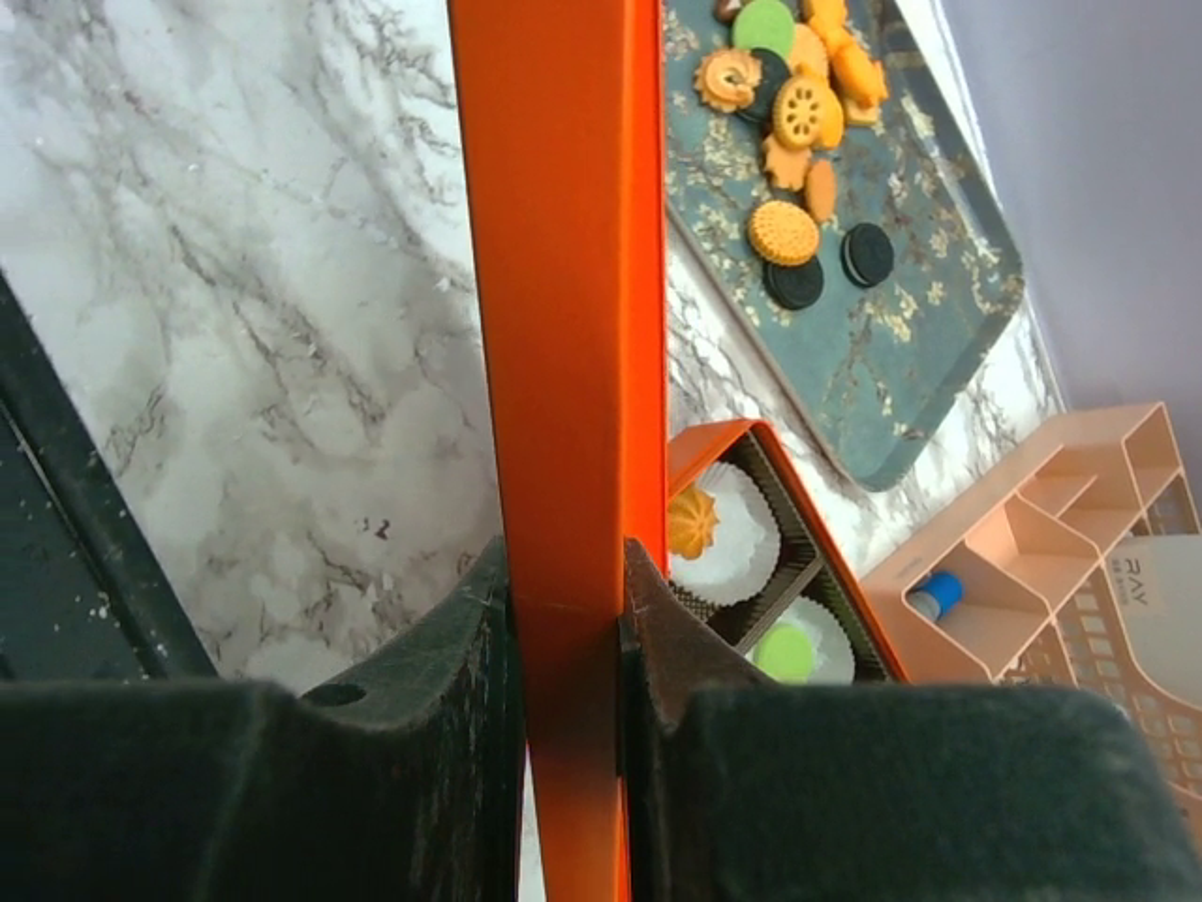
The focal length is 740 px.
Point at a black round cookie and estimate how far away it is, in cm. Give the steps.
Position in the image: (866, 254)
Edge pixels: (867, 224), (867, 286)
Span in the image = 286 - 224 = 62 px
Real span ≈ 4.7 cm
Depth = focal length × real span / span in the image = 740 × 4.7 / 62 = 56.1 cm
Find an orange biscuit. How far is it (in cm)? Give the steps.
Position in the image: (782, 233)
Edge pixels: (750, 222), (818, 245)
Span in the image = √((818 - 750)² + (245 - 222)²) = 72 px
Real span ≈ 4.9 cm
Depth = focal length × real span / span in the image = 740 × 4.9 / 72 = 50.4 cm
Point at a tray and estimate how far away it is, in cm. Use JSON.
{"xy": [874, 365], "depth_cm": 55.6}
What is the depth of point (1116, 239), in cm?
61.3
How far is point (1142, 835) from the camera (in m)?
0.029
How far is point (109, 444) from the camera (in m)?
0.312
